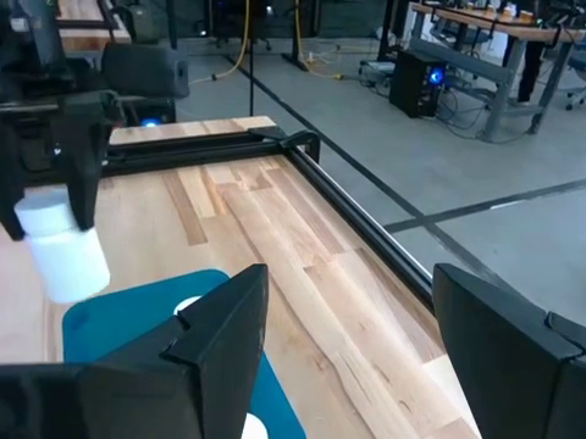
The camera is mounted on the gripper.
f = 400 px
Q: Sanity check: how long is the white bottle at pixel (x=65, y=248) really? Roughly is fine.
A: A ruler laid along the white bottle at pixel (x=65, y=248) would read about 8 cm.
